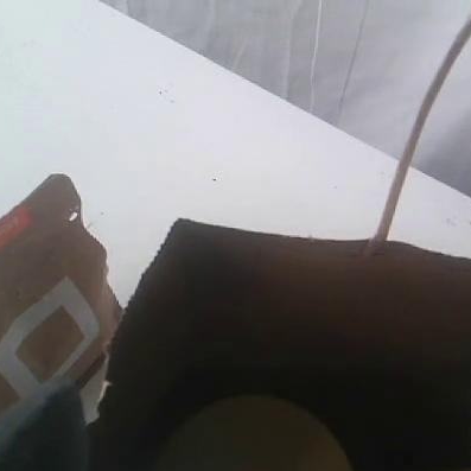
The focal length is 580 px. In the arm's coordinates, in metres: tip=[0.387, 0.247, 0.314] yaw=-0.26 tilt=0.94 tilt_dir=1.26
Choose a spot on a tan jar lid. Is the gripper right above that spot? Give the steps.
Tan jar lid: pixel (260, 464)
Where the gripper would land: below the image
Error right in the image ~ 0.009 m
Error up in the image ~ 0.029 m
Image right, in the arm's axes = (cos(yaw), sin(yaw)) = (cos(-0.26), sin(-0.26)) = (0.966, -0.257)
Image up, in the arm's axes = (-sin(yaw), cos(yaw)) = (0.257, 0.966)
Move = error right * image right + error up * image up = 0.009 * (0.966, -0.257) + 0.029 * (0.257, 0.966) = (0.016, 0.026) m
New position = tip + move = (0.387, 0.247) + (0.016, 0.026) = (0.403, 0.273) m
Length of the move = sqrt(0.016**2 + 0.026**2) = 0.031 m
Lined up (within 0.02 m)? 0.031 >= 0.02, so no
